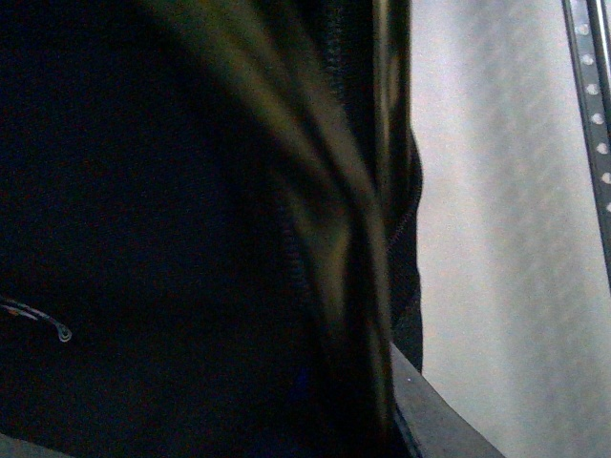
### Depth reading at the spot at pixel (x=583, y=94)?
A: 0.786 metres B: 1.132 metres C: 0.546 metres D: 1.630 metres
A: 0.786 metres

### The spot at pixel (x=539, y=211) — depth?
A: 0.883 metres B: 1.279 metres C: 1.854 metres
A: 0.883 metres

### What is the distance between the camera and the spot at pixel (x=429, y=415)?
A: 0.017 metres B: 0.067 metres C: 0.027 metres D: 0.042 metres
B: 0.067 metres

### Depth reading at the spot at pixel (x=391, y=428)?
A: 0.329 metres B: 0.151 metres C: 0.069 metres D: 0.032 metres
C: 0.069 metres

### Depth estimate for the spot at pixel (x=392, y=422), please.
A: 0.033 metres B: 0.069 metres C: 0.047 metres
B: 0.069 metres

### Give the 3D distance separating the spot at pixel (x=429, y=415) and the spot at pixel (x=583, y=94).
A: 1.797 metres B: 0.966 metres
B: 0.966 metres

